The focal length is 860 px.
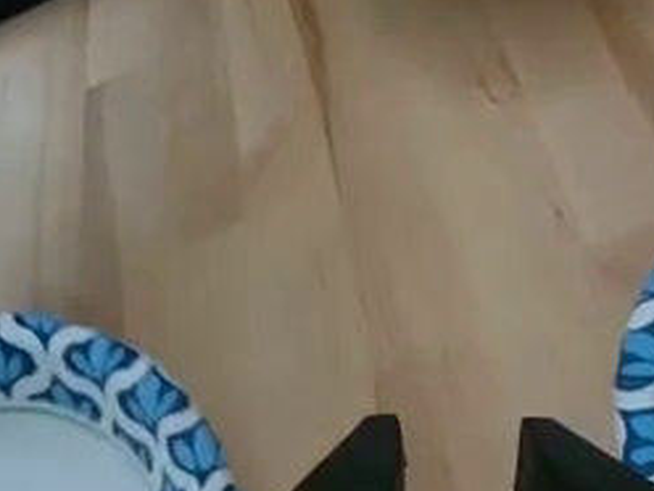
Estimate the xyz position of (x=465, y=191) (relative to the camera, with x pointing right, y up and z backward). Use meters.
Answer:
(0.060, 0.023, -0.364)

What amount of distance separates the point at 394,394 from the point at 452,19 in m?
0.206

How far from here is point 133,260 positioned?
427 millimetres

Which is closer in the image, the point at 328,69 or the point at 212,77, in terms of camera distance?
the point at 328,69

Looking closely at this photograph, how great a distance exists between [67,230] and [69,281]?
0.117ft

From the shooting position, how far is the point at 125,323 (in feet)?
1.326

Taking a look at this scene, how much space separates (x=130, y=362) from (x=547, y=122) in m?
0.199

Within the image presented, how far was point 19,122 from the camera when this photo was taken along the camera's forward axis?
545 millimetres

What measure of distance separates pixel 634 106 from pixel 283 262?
16.5 centimetres

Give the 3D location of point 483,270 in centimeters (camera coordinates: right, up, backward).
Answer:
(6.3, -1.0, -33.6)

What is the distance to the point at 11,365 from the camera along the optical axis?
0.324 m

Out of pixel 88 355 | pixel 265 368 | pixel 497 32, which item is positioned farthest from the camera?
pixel 497 32

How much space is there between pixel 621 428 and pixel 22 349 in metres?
0.214

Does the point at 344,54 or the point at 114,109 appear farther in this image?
the point at 114,109

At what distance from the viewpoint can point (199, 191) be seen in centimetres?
43.7

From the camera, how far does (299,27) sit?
481 millimetres

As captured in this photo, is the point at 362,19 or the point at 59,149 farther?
the point at 59,149

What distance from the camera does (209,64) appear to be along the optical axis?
495 mm

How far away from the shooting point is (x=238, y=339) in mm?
369

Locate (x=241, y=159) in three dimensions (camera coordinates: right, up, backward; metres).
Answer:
(-0.042, 0.042, -0.437)

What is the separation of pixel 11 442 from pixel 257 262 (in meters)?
0.127

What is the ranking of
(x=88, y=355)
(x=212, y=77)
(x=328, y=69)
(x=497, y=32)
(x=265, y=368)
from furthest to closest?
(x=212, y=77) > (x=328, y=69) > (x=497, y=32) > (x=265, y=368) > (x=88, y=355)

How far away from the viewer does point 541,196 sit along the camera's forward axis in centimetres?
34.5
